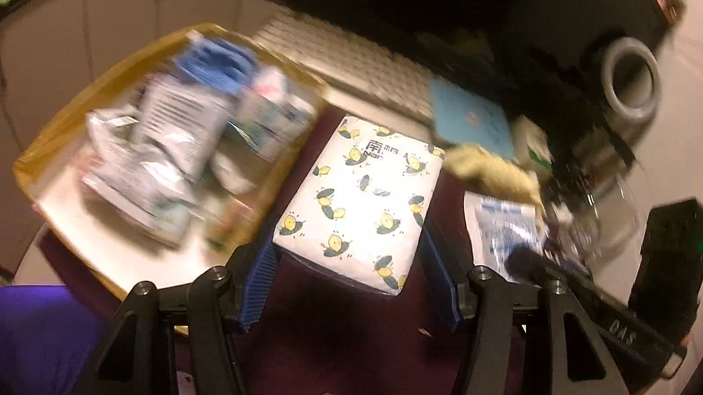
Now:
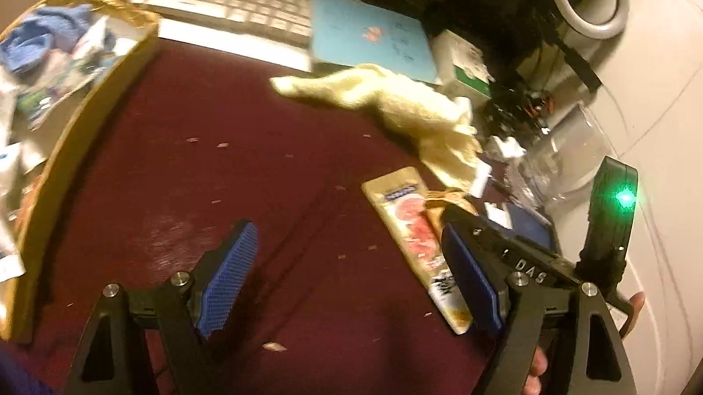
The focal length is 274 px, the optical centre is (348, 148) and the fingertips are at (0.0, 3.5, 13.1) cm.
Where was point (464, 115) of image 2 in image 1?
[536, 189]
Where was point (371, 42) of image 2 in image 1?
[471, 125]
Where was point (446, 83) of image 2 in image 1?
[522, 161]
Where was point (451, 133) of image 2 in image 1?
[527, 201]
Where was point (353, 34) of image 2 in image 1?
[460, 118]
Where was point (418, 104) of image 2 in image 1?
[508, 178]
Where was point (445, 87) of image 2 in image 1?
[521, 164]
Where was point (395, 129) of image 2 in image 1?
[489, 195]
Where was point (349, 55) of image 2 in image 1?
[458, 135]
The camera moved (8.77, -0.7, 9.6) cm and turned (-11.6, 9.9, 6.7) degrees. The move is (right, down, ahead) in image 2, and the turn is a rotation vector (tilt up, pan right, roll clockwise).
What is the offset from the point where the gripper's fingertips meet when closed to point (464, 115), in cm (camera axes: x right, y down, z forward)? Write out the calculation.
Same point in image 1: (536, 189)
Lens distortion: too large to triangulate
Depth by eye ≈ 24.6 cm
Right of the camera ≈ 11.2 cm
Down from the camera ≈ -3.1 cm
From the fingertips = (right, down, depth) - fingertips = (11.2, -3.1, 24.6) - (0.0, 3.5, 13.1) = (11.2, -6.6, 11.5) cm
Would closing now pinch that exact spot? no
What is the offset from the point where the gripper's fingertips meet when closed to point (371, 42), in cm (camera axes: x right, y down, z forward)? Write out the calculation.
Same point in image 1: (471, 125)
Lens distortion: too large to triangulate
Depth by eye ≈ 31.3 cm
Right of the camera ≈ 2.7 cm
Down from the camera ≈ -12.9 cm
From the fingertips = (right, down, depth) - fingertips = (2.7, -12.9, 31.3) - (0.0, 3.5, 13.1) = (2.7, -16.4, 18.2) cm
Would closing now pinch that exact spot? no
